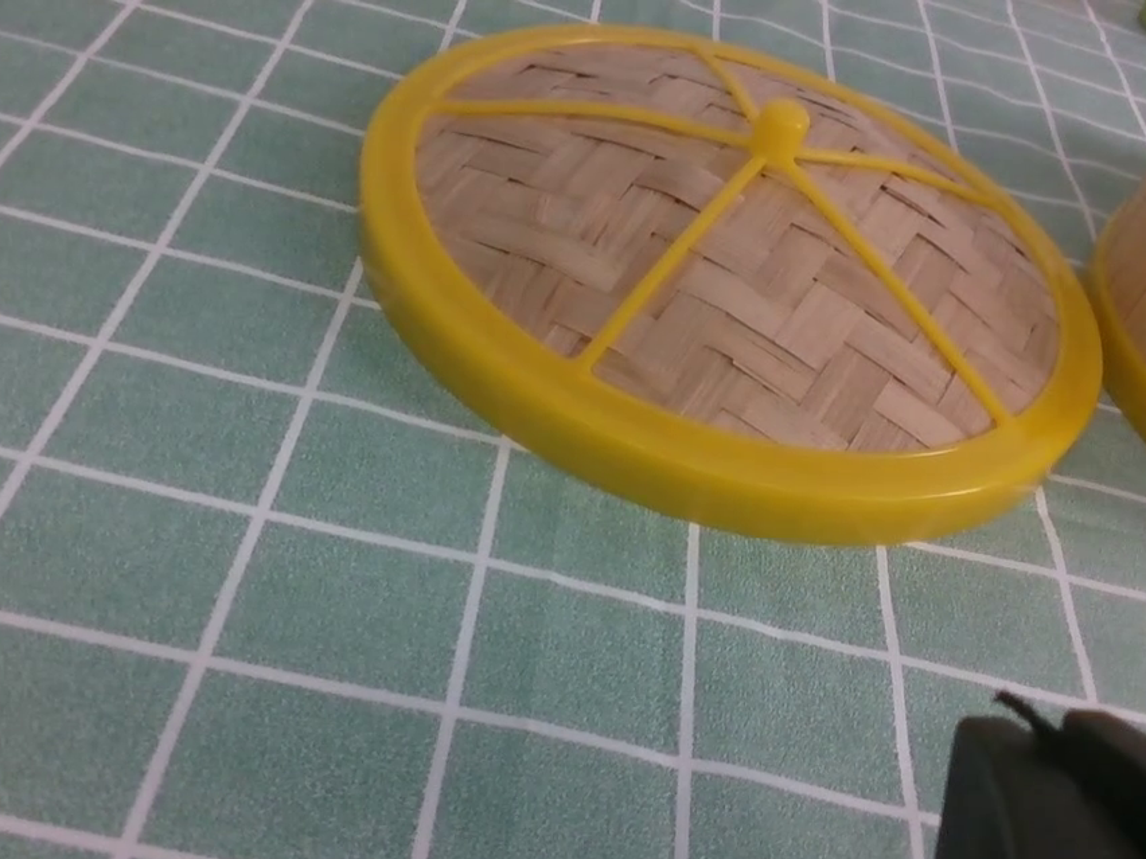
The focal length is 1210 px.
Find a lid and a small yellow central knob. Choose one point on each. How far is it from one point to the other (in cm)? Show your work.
Lid: pixel (760, 270), depth ~ 31.5 cm
Small yellow central knob: pixel (784, 123), depth ~ 33.2 cm
Gap in the image plane ~ 4.4 cm
Depth gap = 33.2 - 31.5 = 1.7 cm
Distance = sqrt(gap in the image plane**2 + depth gap**2) = sqrt(4.4**2 + 1.7**2) = 4.7 cm
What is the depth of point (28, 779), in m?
0.208
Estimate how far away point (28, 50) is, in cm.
35.0
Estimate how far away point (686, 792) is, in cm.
23.7
